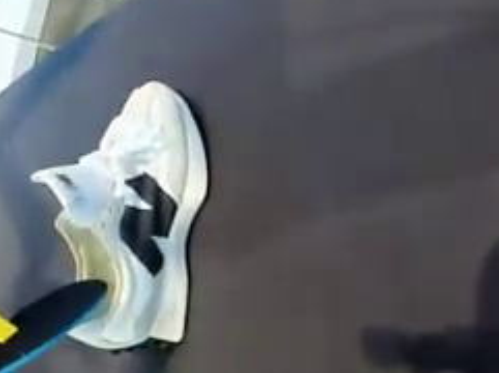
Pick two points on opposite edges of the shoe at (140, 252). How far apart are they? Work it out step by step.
Real size ≈ 22.6 cm
Edge pixels: (109, 127), (163, 340)
Size in pixels = √((163 − 109)² + (340 − 127)²) = 220 px
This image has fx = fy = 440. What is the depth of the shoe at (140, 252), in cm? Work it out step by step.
Depth = focal length × real size ÷ size in pixels = 440 × 22.6 ÷ 220 = 45.2 cm
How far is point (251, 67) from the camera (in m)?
0.430
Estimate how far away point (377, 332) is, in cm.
30.7
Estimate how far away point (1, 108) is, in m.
0.983
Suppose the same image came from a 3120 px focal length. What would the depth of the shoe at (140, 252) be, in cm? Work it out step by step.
Depth = focal length × real size ÷ size in pixels = 3120 × 22.6 ÷ 220 = 320.5 cm
